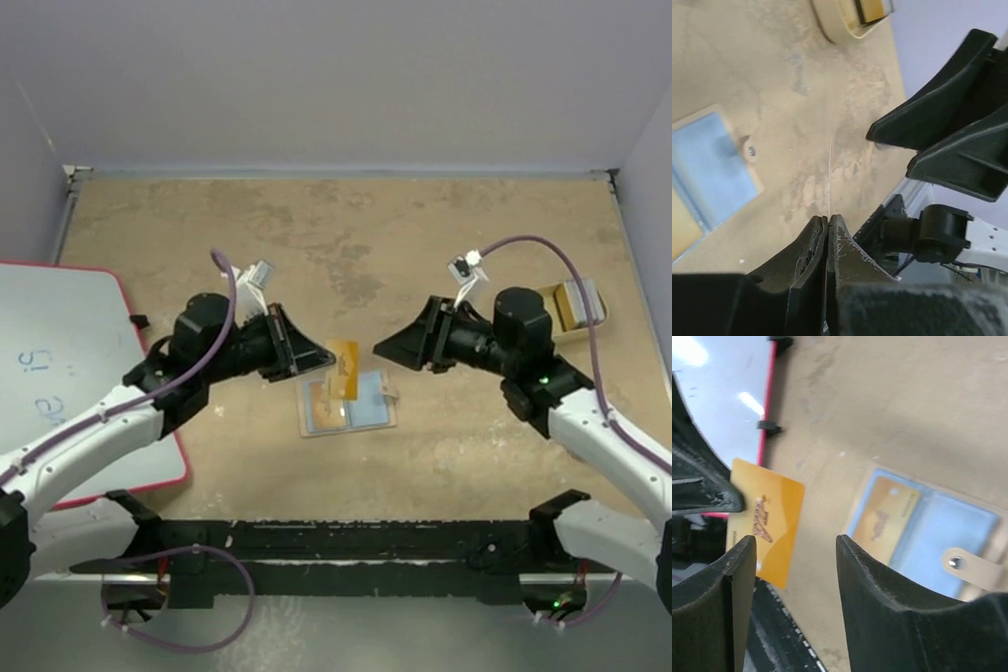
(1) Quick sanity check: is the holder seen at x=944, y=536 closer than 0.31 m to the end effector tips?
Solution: yes
